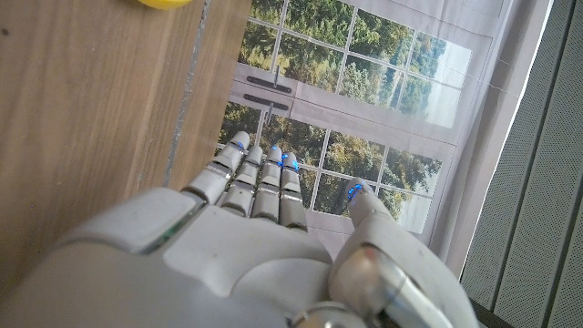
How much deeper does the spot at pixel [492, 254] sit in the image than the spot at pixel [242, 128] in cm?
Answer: 59.8 centimeters
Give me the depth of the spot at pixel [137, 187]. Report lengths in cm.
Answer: 24.0 centimeters
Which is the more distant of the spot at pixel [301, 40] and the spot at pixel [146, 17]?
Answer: the spot at pixel [301, 40]
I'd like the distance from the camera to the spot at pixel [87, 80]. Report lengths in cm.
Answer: 14.6 centimeters
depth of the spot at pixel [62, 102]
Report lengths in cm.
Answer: 13.3 centimeters
